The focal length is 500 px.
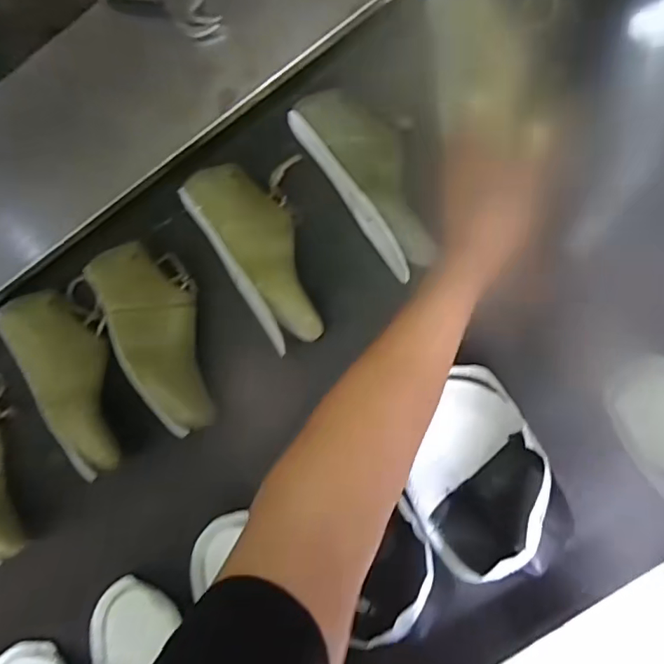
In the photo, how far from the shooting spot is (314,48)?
600mm

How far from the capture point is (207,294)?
66.0 centimetres

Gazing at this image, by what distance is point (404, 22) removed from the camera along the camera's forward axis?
581 millimetres

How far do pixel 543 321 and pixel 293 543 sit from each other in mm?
450

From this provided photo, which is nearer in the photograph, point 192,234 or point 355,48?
point 355,48

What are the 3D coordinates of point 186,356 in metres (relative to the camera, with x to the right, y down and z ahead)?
(-0.177, 0.029, 0.647)

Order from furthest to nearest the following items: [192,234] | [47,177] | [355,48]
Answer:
[47,177], [192,234], [355,48]

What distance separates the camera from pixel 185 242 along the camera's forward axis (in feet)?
2.150

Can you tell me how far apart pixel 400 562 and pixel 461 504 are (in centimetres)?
11.3

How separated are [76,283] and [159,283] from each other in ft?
0.441

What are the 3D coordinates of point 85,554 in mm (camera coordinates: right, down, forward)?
(-308, 282, 681)

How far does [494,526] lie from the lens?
55.2cm

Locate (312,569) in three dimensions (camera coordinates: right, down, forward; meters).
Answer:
(-0.010, 0.141, 0.308)

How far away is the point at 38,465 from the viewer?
2.300 ft

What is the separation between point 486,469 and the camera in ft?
1.846

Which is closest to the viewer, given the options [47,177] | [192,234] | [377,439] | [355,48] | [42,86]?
[377,439]

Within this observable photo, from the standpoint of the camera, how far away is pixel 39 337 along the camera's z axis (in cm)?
66.0

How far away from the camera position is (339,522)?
32.5 cm

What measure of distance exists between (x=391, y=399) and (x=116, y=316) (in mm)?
394

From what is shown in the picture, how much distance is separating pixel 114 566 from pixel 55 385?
24.2 cm

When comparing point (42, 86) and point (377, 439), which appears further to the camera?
point (42, 86)

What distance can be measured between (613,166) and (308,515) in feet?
1.754

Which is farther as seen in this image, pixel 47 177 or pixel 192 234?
pixel 47 177
